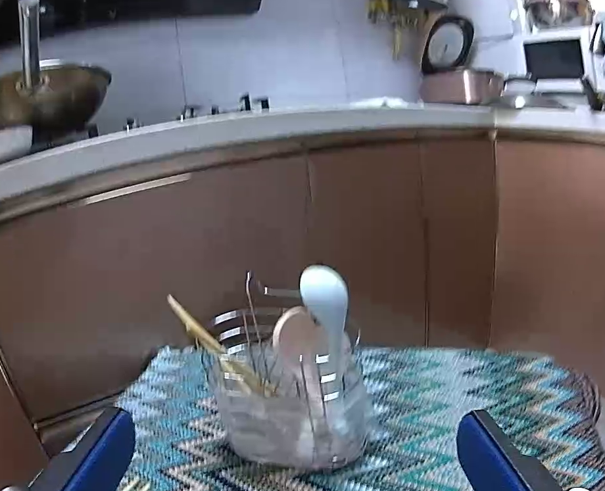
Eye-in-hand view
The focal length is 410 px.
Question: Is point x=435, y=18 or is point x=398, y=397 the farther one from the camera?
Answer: point x=435, y=18

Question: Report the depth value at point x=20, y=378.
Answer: about 47.4 centimeters

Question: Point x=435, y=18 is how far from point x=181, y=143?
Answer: about 127.0 centimeters

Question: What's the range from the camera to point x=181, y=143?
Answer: about 55.8 centimeters

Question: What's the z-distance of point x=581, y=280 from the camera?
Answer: about 83.5 centimeters

